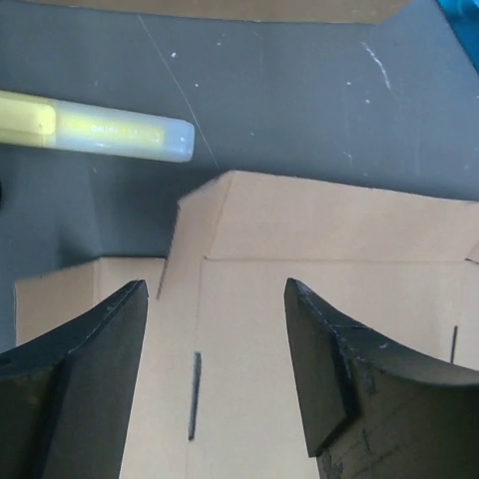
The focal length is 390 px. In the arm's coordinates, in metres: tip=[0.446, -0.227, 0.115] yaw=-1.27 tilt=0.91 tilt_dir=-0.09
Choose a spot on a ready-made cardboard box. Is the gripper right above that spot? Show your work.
Ready-made cardboard box: at (422, 268)
Where the gripper would land: (150, 266)
Offset right in the image ≈ 0.235 m
Offset up in the image ≈ -0.016 m
Image right, in the arm's axes = (cos(yaw), sin(yaw)) = (cos(-1.27), sin(-1.27)) = (0.296, -0.955)
Image up, in the arm's axes = (-sin(yaw), cos(yaw)) = (0.955, 0.296)
Move = offset right × image right + offset up × image up = 0.235 × (0.296, -0.955) + (-0.016) × (0.955, 0.296) = (0.054, -0.229) m
Goal = tip + move = (0.446, -0.227) + (0.054, -0.229) = (0.500, -0.456) m
Distance to move = √(0.054² + (-0.229)²) = 0.235 m
Lined up (within 0.02 m)? 0.235 ≥ 0.02, so no
